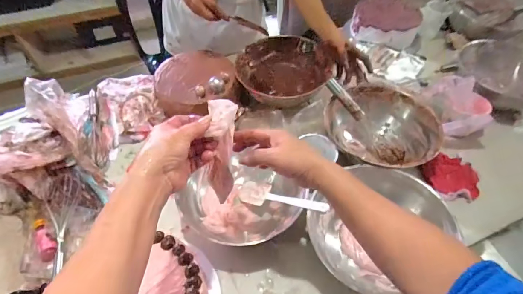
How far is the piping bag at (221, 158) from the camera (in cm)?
43.5
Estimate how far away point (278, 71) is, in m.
0.793
